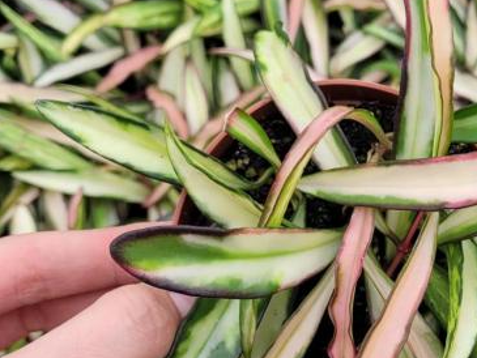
Q: Is the surface at (25, 51) less than 0.83 metres out from the lens?
A: Yes
Q: Using depth, how far is the plant pot at pixel (271, 111) from the pink edged leaf at pixel (472, 175) in m? Just the number.
A: 0.108
Q: How far is the pink edged leaf at pixel (472, 175) from me, looking through this camera in m? Just the number.
A: 0.277
Q: Figure out whether the plant pot or the surface at (141, 318) is nearer the camera.
A: surface at (141, 318)
Q: What's the range from the camera to the surface at (214, 354) in m? Just the number.
A: 0.306
